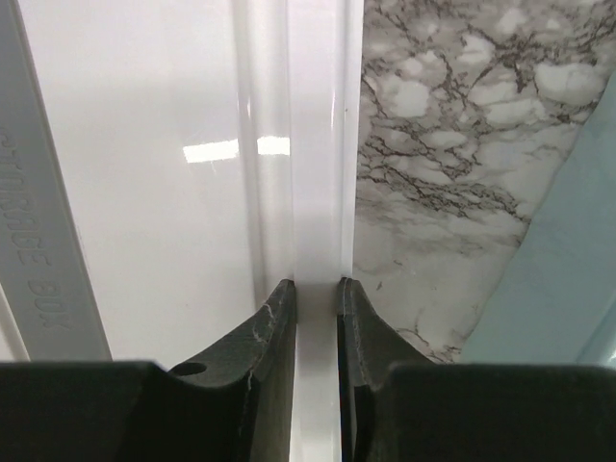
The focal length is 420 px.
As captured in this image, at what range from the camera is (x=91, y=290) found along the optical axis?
0.572ft

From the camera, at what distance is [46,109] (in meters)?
0.150

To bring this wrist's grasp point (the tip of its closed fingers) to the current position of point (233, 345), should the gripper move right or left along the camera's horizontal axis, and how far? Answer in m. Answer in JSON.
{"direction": "left", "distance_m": 0.020}

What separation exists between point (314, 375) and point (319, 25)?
0.376 ft

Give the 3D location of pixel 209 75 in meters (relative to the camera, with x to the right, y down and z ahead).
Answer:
(-0.033, -0.053, 0.145)

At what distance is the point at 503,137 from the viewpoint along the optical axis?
0.779ft

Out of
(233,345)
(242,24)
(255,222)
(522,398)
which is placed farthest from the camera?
(255,222)

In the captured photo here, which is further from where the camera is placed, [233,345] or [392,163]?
[392,163]

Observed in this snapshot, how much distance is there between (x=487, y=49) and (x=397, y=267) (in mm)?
138

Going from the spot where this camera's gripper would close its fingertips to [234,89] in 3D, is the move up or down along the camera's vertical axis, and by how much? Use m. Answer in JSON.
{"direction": "up", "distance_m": 0.070}

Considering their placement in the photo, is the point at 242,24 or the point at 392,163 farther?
the point at 392,163

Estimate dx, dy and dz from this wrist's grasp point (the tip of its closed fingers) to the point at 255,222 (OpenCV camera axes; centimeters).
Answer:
(-2.5, -2.4, 1.6)

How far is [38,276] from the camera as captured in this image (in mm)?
171

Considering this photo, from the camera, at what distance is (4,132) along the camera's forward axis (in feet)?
0.501

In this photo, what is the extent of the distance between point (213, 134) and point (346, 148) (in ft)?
0.178

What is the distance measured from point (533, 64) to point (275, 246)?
183 millimetres

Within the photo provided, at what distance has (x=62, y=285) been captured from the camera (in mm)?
173

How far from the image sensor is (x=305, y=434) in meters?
0.157

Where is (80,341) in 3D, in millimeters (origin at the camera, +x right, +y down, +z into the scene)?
(-95, 46, 181)

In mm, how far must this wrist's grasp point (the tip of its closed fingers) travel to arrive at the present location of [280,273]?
29

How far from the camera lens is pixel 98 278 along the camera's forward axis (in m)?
0.173

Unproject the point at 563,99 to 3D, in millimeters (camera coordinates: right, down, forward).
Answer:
(147, -76, 227)

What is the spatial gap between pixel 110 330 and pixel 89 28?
11.6cm

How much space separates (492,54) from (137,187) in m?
0.200

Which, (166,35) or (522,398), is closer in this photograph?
(522,398)

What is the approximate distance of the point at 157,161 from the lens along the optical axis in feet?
0.510

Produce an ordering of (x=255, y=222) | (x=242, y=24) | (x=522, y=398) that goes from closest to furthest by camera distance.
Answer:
(x=522, y=398), (x=242, y=24), (x=255, y=222)
